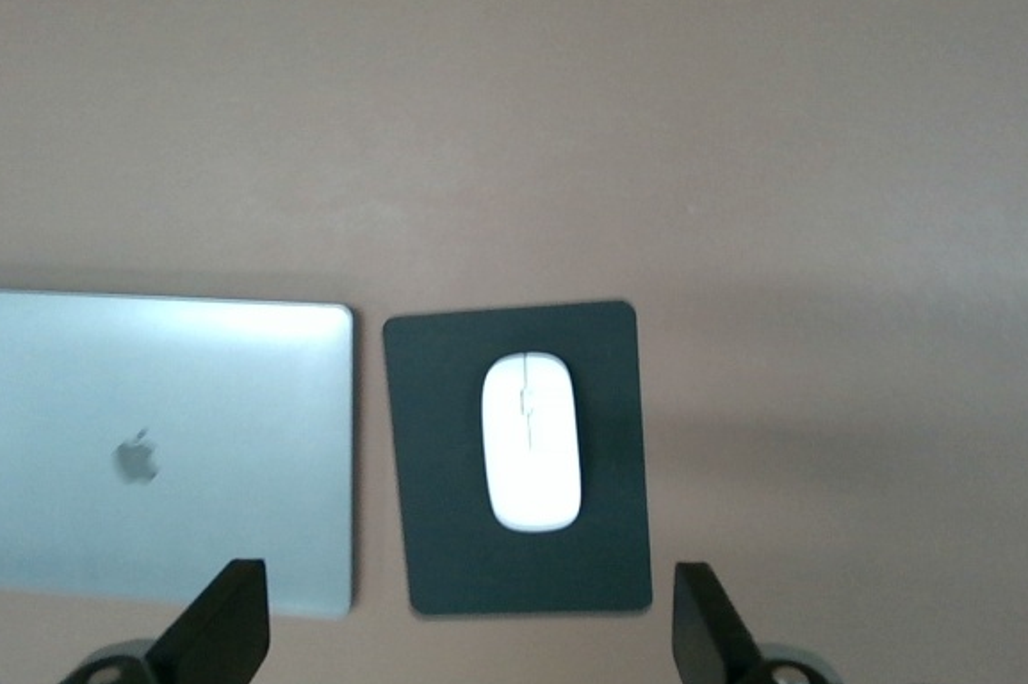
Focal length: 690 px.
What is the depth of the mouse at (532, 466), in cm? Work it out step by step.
Actual size ~ 11.3 cm
Opposite edges: (523, 354), (538, 531)
Apparent size = sqrt((538 - 523)**2 + (531 - 354)**2) = 178 px
Distance from the camera = focal length * actual size / apparent size = 690 * 11.3 / 178 = 43.8 cm
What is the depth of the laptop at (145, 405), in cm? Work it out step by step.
Actual size ~ 21.0 cm
Opposite edges: (138, 597), (150, 298)
Apparent size = sqrt((150 - 138)**2 + (597 - 298)**2) = 299 px
Distance from the camera = focal length * actual size / apparent size = 690 * 21.0 / 299 = 48.5 cm
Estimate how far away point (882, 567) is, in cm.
43.4
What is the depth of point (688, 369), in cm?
43.3
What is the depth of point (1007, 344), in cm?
41.4
